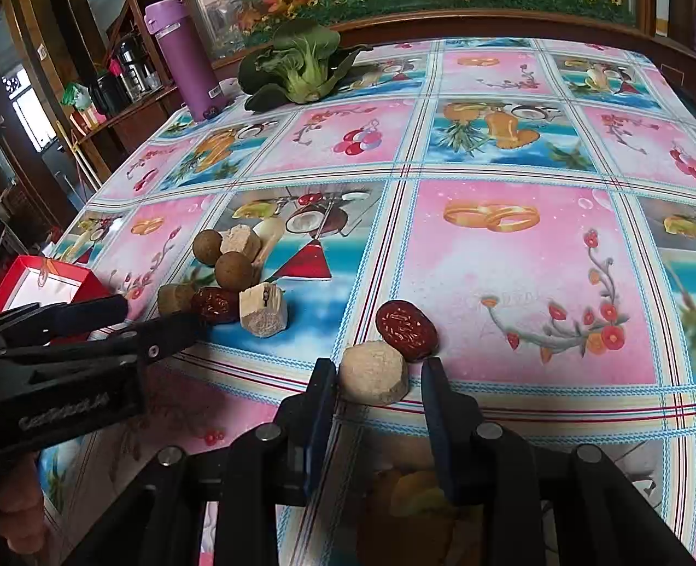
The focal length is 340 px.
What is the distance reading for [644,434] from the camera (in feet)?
0.265

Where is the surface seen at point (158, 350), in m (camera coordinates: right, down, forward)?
(-0.082, 0.028, 0.127)

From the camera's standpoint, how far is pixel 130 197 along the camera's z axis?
13.59 inches

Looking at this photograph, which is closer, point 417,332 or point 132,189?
point 417,332

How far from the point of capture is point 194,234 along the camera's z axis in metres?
0.238

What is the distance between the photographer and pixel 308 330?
0.155 metres

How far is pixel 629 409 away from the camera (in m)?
0.090

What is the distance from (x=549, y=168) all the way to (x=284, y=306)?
0.185 m

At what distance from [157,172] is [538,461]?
1.492 ft

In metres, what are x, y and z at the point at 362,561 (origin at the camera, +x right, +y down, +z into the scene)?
(0.002, 0.096, 0.087)

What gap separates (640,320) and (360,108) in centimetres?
29.9

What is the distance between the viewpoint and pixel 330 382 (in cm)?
10.8

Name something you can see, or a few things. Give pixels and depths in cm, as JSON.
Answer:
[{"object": "pale chunk", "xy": [374, 373], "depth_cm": 11.9}, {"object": "fruit-print tablecloth", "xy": [519, 260], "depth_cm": 14.8}, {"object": "red date", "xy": [405, 330], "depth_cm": 12.7}]

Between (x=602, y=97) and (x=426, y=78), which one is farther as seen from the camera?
(x=426, y=78)

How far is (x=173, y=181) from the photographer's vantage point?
320 mm

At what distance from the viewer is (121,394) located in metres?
0.087

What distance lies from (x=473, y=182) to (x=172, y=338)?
0.615 feet

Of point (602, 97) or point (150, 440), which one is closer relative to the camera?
point (150, 440)
